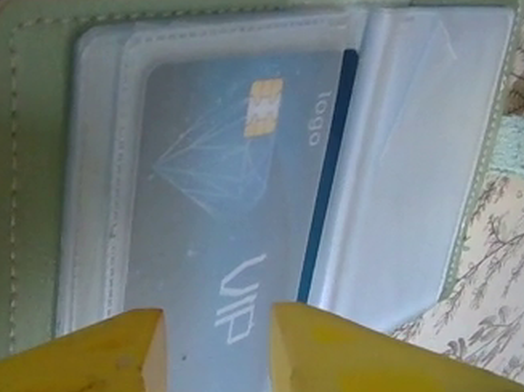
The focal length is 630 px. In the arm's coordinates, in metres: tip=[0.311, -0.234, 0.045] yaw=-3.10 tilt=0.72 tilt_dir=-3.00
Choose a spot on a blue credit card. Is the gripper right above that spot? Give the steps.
Blue credit card: at (236, 127)
Spot straight below the gripper: (140, 273)
Gap right in the picture: about 0.023 m
Gap up in the picture: about 0.021 m
Picture right, in the arm's axes = (cos(yaw), sin(yaw)) = (cos(-3.10), sin(-3.10)) = (-0.999, -0.042)
Picture up, in the arm's axes = (-sin(yaw), cos(yaw)) = (0.042, -0.999)
Move = gap right * picture right + gap up * picture up = 0.023 * (-0.999, -0.042) + 0.021 * (0.042, -0.999) = (-0.022, -0.022) m
Target = tip + move = (0.311, -0.234) + (-0.022, -0.022) = (0.289, -0.256) m
Distance to move = sqrt((-0.022)^2 + (-0.022)^2) = 0.031 m
Lined up (within 0.02 m)? 0.031 >= 0.02, so no
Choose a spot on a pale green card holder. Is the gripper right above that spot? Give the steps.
Pale green card holder: at (32, 31)
Spot straight below the gripper: (140, 273)
Gap right in the picture: about -0.013 m
Gap up in the picture: about 0.046 m
Picture right, in the arm's axes = (cos(yaw), sin(yaw)) = (cos(-3.10), sin(-3.10)) = (-0.999, -0.042)
Picture up, in the arm's axes = (-sin(yaw), cos(yaw)) = (0.042, -0.999)
Move = gap right * picture right + gap up * picture up = -0.013 * (-0.999, -0.042) + 0.046 * (0.042, -0.999) = (0.015, -0.045) m
Target = tip + move = (0.311, -0.234) + (0.015, -0.045) = (0.326, -0.279) m
Distance to move = sqrt(0.015^2 + (-0.045)^2) = 0.047 m
Lined up (within 0.02 m)? 0.047 >= 0.02, so no
